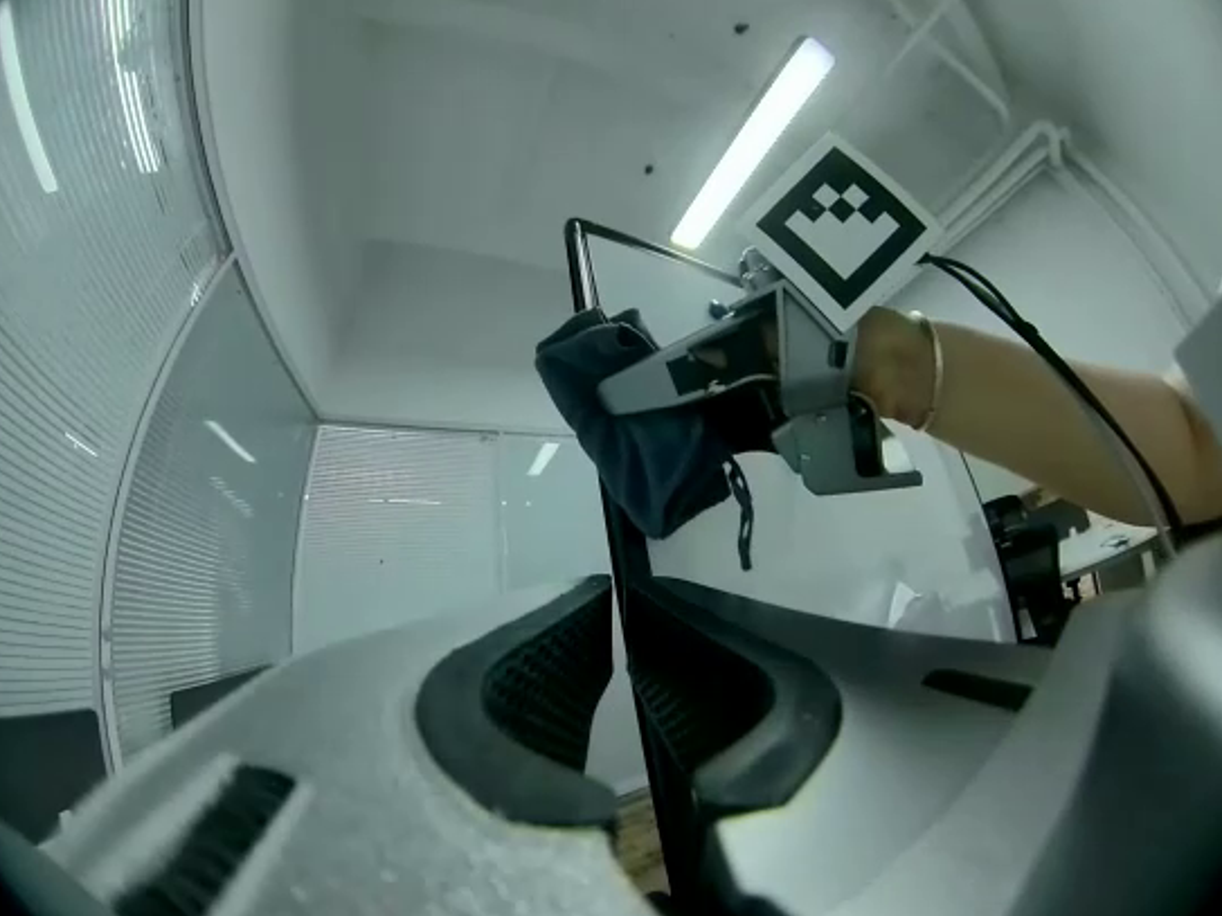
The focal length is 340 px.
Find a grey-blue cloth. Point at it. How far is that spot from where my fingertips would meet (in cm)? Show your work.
Where the fingertips would meet: at (637, 572), depth ≈ 11.0 cm
Grey-blue cloth: at (667, 464), depth ≈ 17.2 cm
Forward = object depth − fingertip depth = 17.2 − 11.0 = 6.2 cm
Right of the fingertips ≈ 2.0 cm
Down from the fingertips ≈ -2.9 cm
Straight-line distance = √(forward² + right² + down²) = √(6.2² + 2.0² + (-2.9)²) = 7.1 cm
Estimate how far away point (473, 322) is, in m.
2.404
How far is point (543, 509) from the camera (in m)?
2.070
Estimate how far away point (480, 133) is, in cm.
162.1
